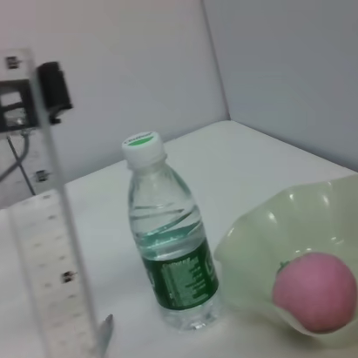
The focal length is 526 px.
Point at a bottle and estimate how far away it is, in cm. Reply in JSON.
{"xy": [171, 252], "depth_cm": 42.7}
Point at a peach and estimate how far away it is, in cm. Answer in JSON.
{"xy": [314, 292], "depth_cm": 40.0}
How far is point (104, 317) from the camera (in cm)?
52.0
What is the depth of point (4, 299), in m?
0.594
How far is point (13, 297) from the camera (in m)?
0.593
